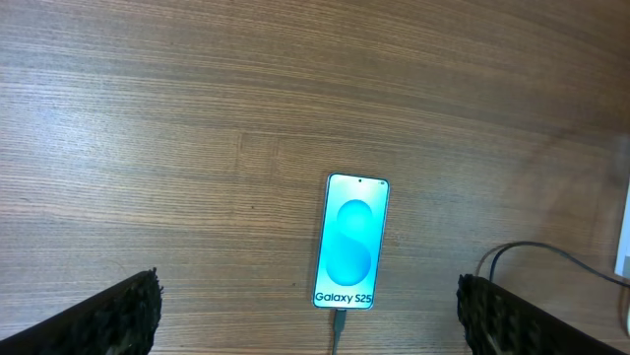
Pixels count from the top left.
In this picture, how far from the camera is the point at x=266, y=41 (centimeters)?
32.3 cm.
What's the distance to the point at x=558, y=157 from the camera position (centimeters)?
41.5 cm.
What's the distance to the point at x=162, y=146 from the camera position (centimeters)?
30.6 cm.
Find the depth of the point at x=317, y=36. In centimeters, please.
33.5 cm.
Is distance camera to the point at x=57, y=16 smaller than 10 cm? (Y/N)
N.
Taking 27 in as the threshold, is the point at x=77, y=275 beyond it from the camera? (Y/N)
N.
